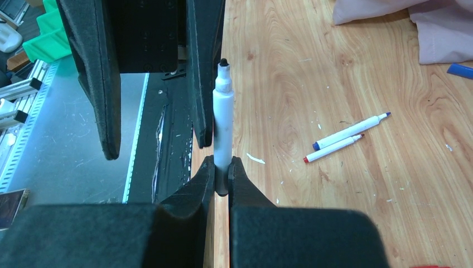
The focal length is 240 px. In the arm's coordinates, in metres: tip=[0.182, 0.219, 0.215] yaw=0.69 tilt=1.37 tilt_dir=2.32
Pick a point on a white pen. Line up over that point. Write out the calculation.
White pen: pixel (350, 139)
Where the gripper would land: (224, 163)
Offset right in the image ≈ 0.113 m
Offset up in the image ≈ 0.091 m
Image right, in the arm's axes = (cos(yaw), sin(yaw)) = (cos(0.69), sin(0.69)) = (0.771, 0.637)
Image up, in the arm's axes = (-sin(yaw), cos(yaw)) = (-0.637, 0.771)
Move = offset right * image right + offset up * image up = 0.113 * (0.771, 0.637) + 0.091 * (-0.637, 0.771) = (0.029, 0.142) m
Goal = tip + move = (0.182, 0.219) + (0.029, 0.142) = (0.211, 0.361) m
Length of the move = sqrt(0.029^2 + 0.142^2) = 0.145 m
Already lined up (within 0.02 m)? 0.145 >= 0.02, so no
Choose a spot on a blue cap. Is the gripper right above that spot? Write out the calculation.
Blue cap: pixel (458, 70)
Where the gripper would land: (224, 163)
Offset right in the image ≈ 0.262 m
Offset up in the image ≈ 0.169 m
Image right, in the arm's axes = (cos(yaw), sin(yaw)) = (cos(0.69), sin(0.69)) = (0.771, 0.637)
Image up, in the arm's axes = (-sin(yaw), cos(yaw)) = (-0.637, 0.771)
Move = offset right * image right + offset up * image up = 0.262 * (0.771, 0.637) + 0.169 * (-0.637, 0.771) = (0.094, 0.297) m
Goal = tip + move = (0.182, 0.219) + (0.094, 0.297) = (0.276, 0.516) m
Length of the move = sqrt(0.094^2 + 0.297^2) = 0.312 m
Lined up (within 0.02 m)? 0.312 >= 0.02, so no
